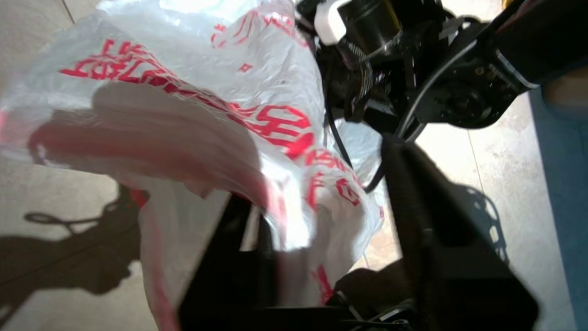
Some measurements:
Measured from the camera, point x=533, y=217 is 0.79 m away.
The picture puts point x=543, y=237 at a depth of 0.81 m.
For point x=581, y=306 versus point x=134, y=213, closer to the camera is point x=134, y=213.
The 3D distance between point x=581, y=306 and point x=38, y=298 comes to 1.20 m.
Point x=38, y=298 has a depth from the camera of 0.55 m.
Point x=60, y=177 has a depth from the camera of 0.53 m.
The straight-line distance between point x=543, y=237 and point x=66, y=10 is 1.07 m.
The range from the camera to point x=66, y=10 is 0.50 m.
